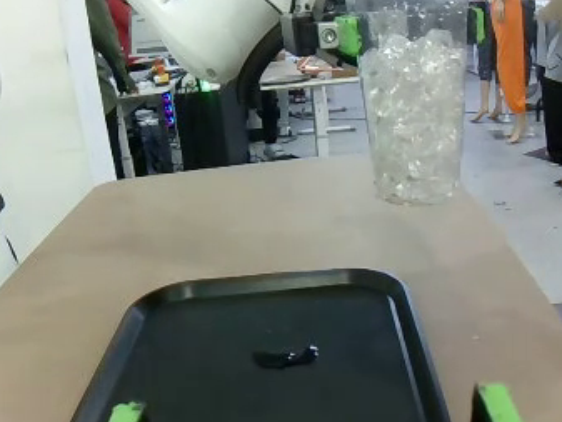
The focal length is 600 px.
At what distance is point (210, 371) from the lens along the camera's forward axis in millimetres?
474

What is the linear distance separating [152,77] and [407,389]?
9.218 ft

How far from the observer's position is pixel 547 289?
2.167 m

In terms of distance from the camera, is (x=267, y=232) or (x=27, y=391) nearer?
(x=27, y=391)

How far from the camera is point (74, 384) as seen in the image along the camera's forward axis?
0.472m

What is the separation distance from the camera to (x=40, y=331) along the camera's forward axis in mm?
560

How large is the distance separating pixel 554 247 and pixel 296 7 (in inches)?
93.79

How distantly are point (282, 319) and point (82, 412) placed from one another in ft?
0.664

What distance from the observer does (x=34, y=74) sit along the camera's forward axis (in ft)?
5.717

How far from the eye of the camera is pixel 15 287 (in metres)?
0.659

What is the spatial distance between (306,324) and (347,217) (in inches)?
10.09

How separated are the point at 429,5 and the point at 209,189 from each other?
2.037ft

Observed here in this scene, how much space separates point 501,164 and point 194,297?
343.8cm

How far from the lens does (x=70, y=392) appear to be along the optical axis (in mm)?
460

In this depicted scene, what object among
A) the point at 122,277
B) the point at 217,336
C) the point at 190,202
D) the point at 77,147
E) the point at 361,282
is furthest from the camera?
the point at 77,147

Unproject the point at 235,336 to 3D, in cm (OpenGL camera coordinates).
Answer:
(-4.0, -11.0, -51.9)

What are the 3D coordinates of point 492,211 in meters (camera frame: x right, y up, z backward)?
(1.087, 0.002, -2.939)

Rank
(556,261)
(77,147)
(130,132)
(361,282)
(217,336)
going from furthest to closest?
(130,132)
(556,261)
(77,147)
(361,282)
(217,336)

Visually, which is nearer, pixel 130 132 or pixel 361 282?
pixel 361 282

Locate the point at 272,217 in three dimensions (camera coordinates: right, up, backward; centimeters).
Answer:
(-1.1, -0.9, -78.5)

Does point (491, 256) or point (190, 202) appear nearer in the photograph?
point (491, 256)

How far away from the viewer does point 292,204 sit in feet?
2.698

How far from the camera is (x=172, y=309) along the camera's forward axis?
57.8 centimetres
